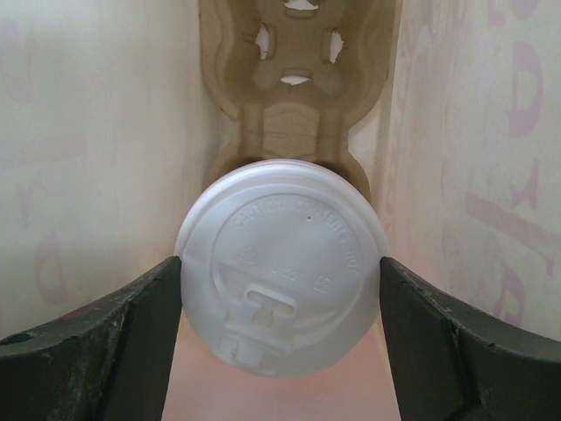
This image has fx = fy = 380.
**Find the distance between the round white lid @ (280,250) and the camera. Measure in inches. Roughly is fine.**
Roughly 6 inches

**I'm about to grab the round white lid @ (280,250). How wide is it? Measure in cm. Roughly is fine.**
Roughly 8 centimeters

